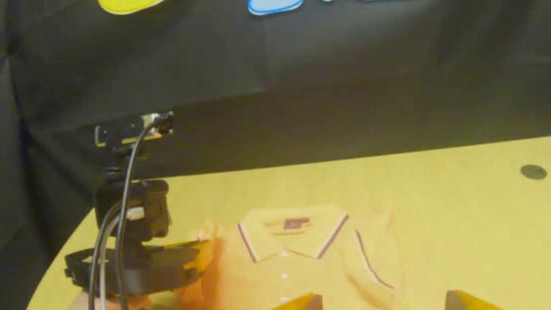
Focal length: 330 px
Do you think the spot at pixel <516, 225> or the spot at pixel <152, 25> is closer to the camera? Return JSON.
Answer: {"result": "spot at pixel <516, 225>"}
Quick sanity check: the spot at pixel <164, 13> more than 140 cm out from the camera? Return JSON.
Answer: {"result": false}
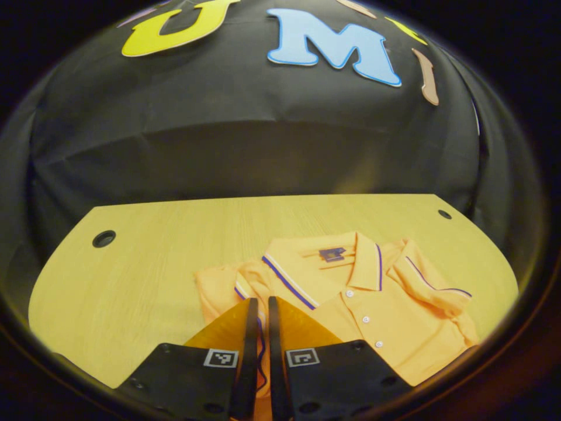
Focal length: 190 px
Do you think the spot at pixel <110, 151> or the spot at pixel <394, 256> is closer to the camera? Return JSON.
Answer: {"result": "spot at pixel <394, 256>"}
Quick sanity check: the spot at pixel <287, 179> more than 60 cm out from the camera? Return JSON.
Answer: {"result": false}
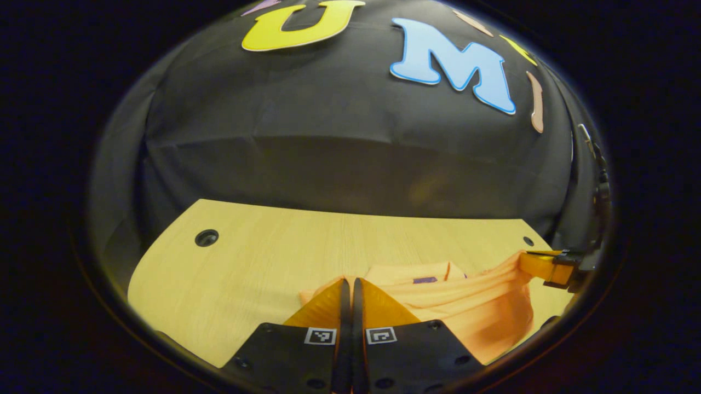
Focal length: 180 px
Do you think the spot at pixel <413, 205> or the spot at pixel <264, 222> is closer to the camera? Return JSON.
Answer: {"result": "spot at pixel <264, 222>"}
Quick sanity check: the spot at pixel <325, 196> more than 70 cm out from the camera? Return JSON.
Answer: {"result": false}
